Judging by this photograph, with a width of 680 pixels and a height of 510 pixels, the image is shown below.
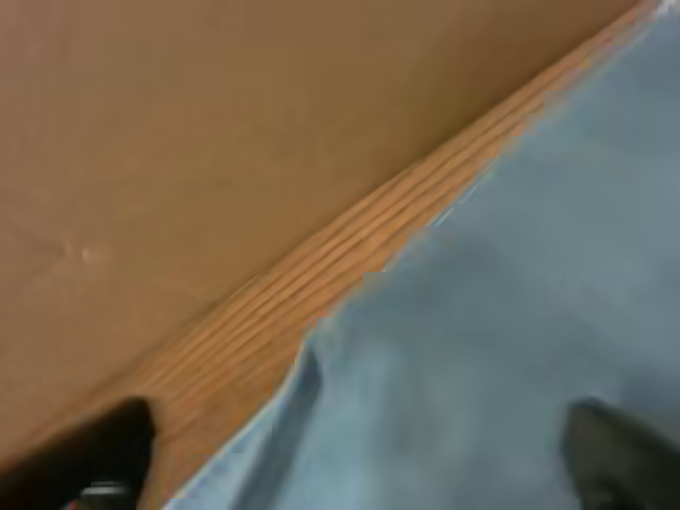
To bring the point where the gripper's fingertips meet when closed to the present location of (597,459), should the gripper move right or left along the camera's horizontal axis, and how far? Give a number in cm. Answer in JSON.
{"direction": "right", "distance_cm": 4.2}

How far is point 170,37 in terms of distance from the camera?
0.193 metres

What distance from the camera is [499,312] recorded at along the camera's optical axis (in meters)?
0.211

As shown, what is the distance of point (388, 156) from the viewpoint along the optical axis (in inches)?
10.61

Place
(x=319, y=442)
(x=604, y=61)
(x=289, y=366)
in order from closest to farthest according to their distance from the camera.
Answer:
(x=604, y=61)
(x=319, y=442)
(x=289, y=366)

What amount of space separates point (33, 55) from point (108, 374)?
29.6 cm

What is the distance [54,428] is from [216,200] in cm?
33.2

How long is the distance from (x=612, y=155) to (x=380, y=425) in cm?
16.9

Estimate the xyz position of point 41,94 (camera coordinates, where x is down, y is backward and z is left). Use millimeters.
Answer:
(-69, -199, 127)

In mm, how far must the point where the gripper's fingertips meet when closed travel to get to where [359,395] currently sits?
156

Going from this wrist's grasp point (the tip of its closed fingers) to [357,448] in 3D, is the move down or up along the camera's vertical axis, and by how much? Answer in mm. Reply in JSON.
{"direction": "down", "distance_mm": 65}

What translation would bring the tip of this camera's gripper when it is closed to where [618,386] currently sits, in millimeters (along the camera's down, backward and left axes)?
(16, -78, -104)

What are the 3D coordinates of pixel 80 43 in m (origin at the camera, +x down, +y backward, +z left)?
(-0.085, -0.186, 0.104)

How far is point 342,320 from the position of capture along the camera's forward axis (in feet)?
0.877

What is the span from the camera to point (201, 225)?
28.6cm

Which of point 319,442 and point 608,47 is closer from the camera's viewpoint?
point 608,47

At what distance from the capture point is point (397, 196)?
0.883ft

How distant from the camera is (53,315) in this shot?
32.0 cm

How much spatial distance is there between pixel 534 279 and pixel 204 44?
7.00 inches

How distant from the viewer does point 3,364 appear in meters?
0.354

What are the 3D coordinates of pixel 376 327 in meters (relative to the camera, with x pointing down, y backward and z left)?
(0.040, -0.251, -0.020)

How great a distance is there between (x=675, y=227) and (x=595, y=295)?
4.0 cm

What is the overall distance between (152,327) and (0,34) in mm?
232

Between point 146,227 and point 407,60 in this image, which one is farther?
point 146,227

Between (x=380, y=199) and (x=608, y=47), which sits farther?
(x=380, y=199)

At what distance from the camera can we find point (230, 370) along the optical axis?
31.5 cm

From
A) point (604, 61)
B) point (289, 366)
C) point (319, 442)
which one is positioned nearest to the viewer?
point (604, 61)
